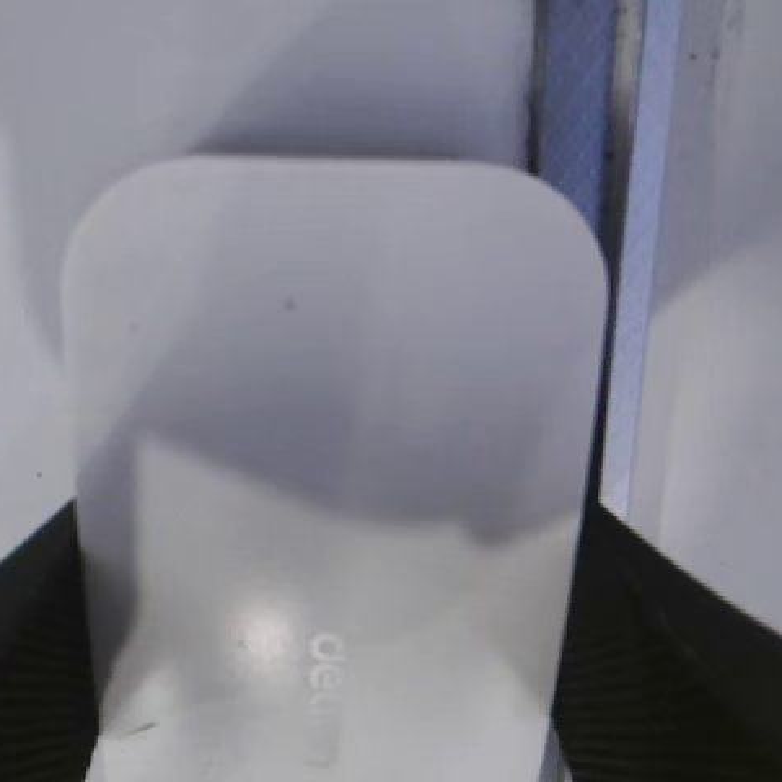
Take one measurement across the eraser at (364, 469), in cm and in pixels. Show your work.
Actual size ≈ 6.1 cm
Opposite edges: (80, 469), (587, 469)
Apparent size = 587 - 80 = 507 px
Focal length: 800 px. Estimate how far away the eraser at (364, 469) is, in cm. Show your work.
Distance = focal length · actual size / apparent size = 800 · 6.1 / 507 = 9.6 cm
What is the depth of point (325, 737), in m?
0.108
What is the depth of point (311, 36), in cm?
10.5
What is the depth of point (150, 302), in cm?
9.1
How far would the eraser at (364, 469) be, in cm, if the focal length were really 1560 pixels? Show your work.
Distance = focal length · actual size / apparent size = 1560 · 6.1 / 507 = 18.8 cm
